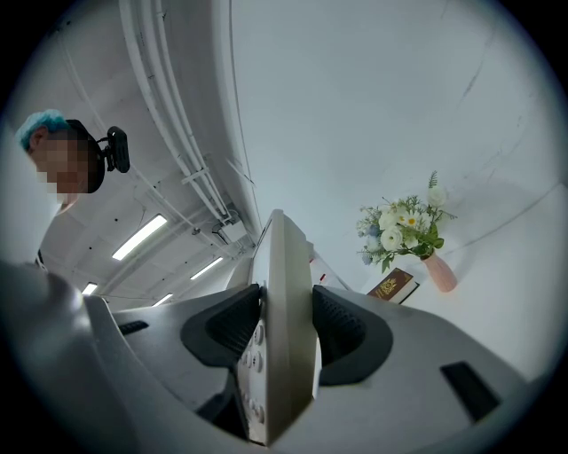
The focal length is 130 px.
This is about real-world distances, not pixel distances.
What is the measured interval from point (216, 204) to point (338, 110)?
2.527m

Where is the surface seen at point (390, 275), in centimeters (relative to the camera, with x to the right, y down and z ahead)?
(44.7, 22.5, 44.7)

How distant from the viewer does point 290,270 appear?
3.83 inches

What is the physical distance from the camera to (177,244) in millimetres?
3053

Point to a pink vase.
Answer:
(439, 273)

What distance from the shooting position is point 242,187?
77.69 inches

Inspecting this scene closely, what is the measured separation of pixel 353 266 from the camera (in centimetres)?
81.2

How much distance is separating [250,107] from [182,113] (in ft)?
2.846

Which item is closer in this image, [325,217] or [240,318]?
[240,318]

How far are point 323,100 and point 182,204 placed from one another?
3167 millimetres

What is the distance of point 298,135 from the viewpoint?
22.04 inches

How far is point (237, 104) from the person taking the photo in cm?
76.3

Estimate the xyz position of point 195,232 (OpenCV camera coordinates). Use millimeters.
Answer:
(-1779, 231, 2431)

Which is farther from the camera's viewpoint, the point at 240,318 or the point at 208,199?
the point at 208,199

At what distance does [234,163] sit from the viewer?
163.7 cm

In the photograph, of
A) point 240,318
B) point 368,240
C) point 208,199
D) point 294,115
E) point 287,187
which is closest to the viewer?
point 240,318

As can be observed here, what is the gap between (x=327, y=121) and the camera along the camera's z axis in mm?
407

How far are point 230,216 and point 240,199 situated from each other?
43.4 cm
